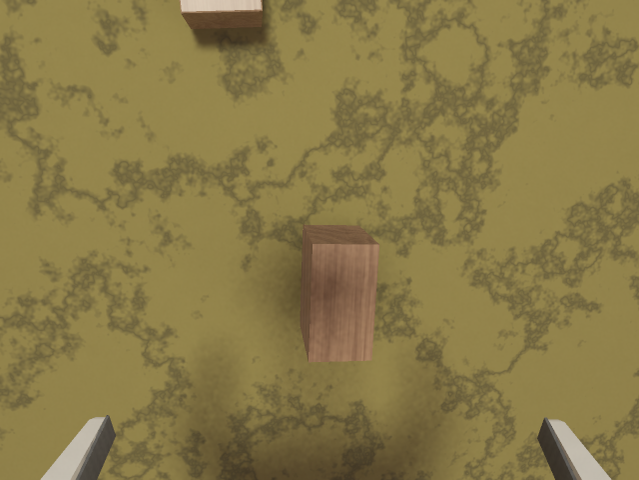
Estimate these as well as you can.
the block @ (337, 292) distance from lens ... 25 centimeters.
the spot at pixel (334, 467) depth value ... 33 centimeters.
nearer item, the spot at pixel (361, 120) vs the spot at pixel (629, 431) ... The spot at pixel (361, 120).
range the spot at pixel (571, 193) to the block @ (337, 292) ... 17 centimeters.
estimated depth of the spot at pixel (571, 193) ... 31 centimeters.
the spot at pixel (202, 404) distance from viewpoint ... 31 centimeters.
